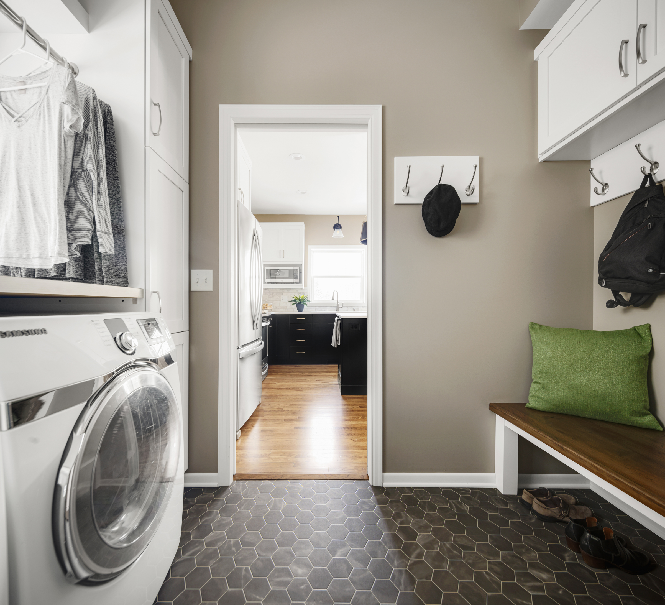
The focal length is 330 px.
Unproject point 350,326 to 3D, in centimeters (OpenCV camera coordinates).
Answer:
(19, 26, 357)

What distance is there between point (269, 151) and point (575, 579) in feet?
12.4

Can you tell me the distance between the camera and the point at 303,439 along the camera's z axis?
8.05ft

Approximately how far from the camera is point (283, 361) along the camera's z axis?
17.5ft

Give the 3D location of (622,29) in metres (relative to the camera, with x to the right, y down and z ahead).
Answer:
(1.09, -1.03, 1.26)

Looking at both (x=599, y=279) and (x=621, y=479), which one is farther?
(x=599, y=279)

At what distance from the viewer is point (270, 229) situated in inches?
229

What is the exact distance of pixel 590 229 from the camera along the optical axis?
1.83 metres

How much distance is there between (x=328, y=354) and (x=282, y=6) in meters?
4.31

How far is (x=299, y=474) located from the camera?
1937 mm

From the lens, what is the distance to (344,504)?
165 cm

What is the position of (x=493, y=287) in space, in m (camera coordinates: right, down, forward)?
(0.88, -0.08, 1.84)

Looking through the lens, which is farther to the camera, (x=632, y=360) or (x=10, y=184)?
(x=632, y=360)

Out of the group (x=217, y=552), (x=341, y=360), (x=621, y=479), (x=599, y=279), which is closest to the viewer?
(x=621, y=479)

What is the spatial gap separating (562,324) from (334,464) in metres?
1.55

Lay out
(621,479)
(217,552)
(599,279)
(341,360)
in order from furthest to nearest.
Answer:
1. (341,360)
2. (599,279)
3. (217,552)
4. (621,479)

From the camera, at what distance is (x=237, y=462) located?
2111 millimetres

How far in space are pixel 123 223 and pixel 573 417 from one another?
2.17 metres

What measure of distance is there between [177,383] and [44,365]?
0.54 meters

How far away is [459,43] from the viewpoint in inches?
71.6

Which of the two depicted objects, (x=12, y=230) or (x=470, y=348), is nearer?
(x=12, y=230)

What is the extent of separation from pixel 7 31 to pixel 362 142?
8.44 ft

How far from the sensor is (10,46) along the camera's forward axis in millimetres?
1370
